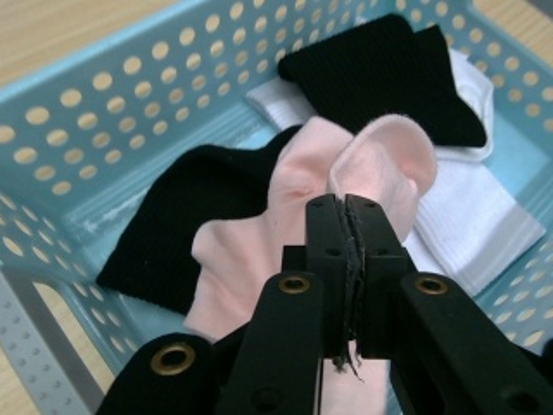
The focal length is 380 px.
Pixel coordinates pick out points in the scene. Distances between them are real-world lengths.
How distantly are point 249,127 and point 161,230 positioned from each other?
8.7 centimetres

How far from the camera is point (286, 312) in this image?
0.215 ft

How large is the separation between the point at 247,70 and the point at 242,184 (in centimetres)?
7.4

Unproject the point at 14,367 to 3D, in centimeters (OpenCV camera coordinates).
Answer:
(-7.7, 4.7, 11.7)

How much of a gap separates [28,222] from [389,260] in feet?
0.530

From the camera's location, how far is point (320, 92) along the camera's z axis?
219 mm

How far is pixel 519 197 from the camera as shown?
0.759ft

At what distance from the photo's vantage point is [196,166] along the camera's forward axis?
215 millimetres

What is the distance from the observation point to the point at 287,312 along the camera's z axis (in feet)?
0.214

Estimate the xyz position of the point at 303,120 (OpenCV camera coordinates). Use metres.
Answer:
(0.017, -0.055, 0.237)

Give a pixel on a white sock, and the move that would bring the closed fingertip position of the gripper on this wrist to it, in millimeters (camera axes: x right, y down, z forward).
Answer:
(467,225), offset (94, 3, 100)

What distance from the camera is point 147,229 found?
209 mm

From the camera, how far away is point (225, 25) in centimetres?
19.7

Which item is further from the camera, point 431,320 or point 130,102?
point 130,102

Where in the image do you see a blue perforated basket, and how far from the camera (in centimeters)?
(19,147), 17.2 centimeters

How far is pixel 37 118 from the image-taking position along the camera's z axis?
16.7 centimetres

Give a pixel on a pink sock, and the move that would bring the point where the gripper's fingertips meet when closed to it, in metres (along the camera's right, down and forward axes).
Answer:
[305, 182], offset (-0.004, -0.021, 0.084)

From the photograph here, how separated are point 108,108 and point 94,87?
0.047 feet

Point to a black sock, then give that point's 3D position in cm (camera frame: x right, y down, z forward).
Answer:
(190, 208), at (-4.7, 0.0, 21.3)

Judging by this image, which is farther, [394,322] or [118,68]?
[118,68]

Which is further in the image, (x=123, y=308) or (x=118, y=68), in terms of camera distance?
(x=123, y=308)
